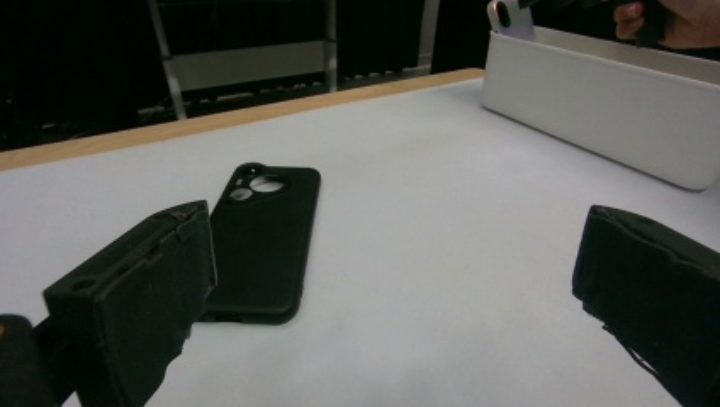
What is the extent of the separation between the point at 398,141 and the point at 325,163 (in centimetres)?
9.4

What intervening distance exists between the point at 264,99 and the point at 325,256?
2.045 meters

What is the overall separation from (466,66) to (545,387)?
1.489 metres

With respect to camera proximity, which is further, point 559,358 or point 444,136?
point 444,136

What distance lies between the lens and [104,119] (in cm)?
155.4

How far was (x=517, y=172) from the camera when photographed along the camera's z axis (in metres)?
0.364

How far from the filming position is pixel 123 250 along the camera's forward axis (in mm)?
65

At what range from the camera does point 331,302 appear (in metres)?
0.225

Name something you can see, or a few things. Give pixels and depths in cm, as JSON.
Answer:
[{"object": "long white bin", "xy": [595, 109], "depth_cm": 37.9}]

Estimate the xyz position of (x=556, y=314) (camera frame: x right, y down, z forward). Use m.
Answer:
(0.119, 0.067, 0.223)

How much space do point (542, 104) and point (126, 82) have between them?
1542 mm

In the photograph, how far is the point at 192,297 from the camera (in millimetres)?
77

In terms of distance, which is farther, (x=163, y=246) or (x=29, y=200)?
(x=29, y=200)

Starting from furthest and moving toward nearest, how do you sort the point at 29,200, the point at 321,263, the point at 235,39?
1. the point at 235,39
2. the point at 29,200
3. the point at 321,263

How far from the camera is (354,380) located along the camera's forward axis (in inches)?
7.28

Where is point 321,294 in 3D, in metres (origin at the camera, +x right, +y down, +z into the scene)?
(-0.024, 0.056, 0.230)

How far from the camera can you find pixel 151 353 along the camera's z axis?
6.6 cm

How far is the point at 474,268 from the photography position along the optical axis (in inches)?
9.94
